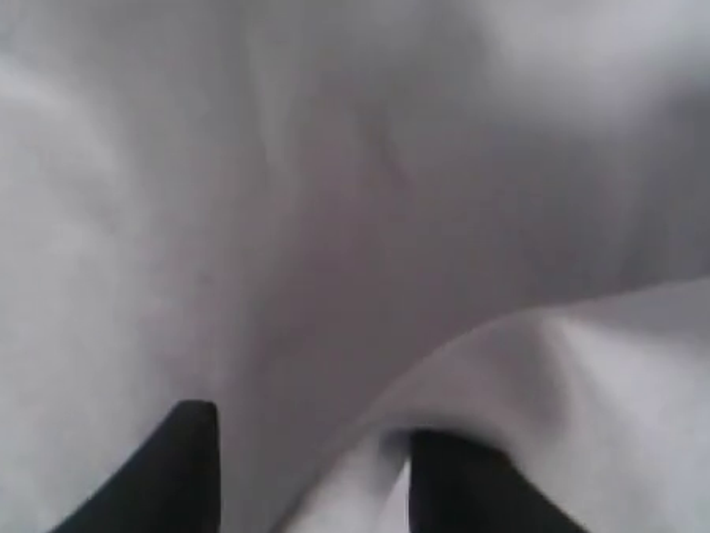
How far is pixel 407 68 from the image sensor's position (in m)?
0.179

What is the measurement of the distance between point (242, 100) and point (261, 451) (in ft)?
0.283

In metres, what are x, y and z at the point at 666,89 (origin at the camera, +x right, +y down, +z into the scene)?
(0.068, -0.039, 0.175)

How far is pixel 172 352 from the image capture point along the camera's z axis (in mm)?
193

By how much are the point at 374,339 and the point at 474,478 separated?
0.095 meters

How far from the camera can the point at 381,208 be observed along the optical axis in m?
0.184

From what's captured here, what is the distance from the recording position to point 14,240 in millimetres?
195

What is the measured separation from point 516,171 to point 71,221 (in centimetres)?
11.0

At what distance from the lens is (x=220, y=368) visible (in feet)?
0.631

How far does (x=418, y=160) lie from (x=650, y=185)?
2.02 inches

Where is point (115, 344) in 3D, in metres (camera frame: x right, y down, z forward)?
(-0.060, 0.020, 0.195)

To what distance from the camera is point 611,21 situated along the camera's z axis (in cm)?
17.5

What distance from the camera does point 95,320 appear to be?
7.67 inches

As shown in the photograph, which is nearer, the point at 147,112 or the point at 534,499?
the point at 534,499

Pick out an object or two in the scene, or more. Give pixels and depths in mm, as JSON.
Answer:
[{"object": "T-shirt", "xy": [284, 131], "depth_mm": 185}]

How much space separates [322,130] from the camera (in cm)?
18.4
